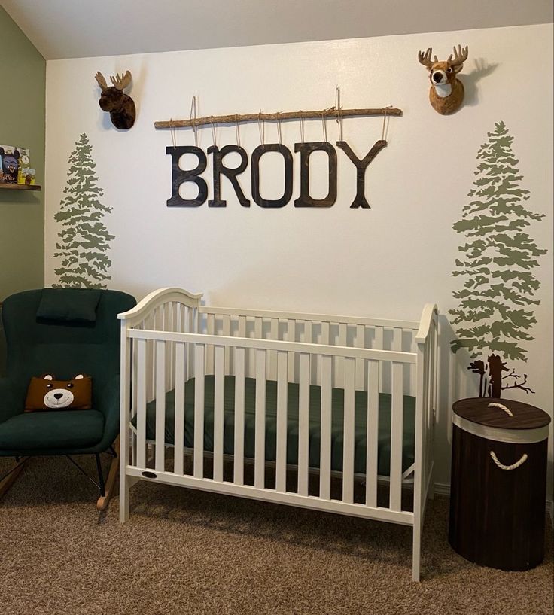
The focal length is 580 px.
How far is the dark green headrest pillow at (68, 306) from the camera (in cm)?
291.8
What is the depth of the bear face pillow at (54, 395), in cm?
282.4
